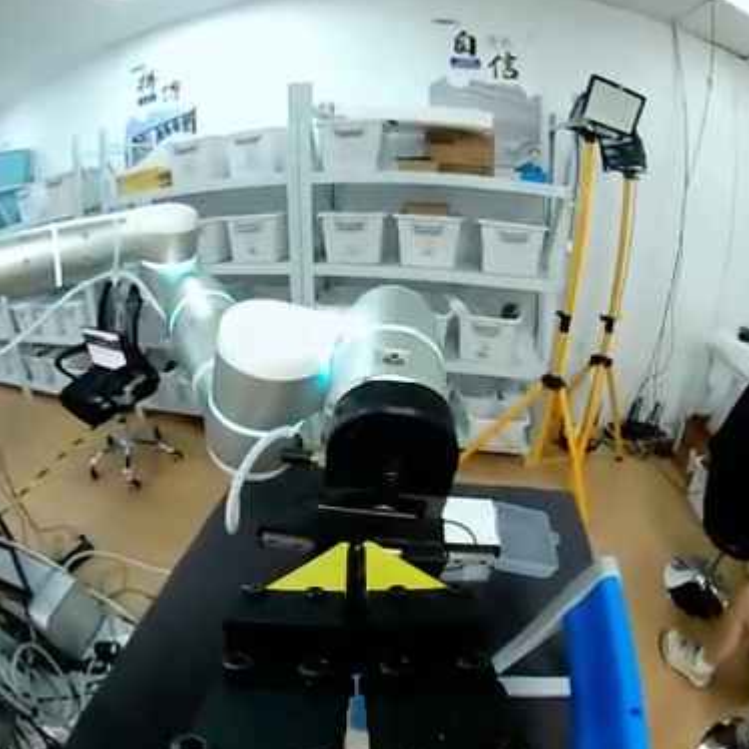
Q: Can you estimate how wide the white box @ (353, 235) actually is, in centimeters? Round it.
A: ~24 centimeters
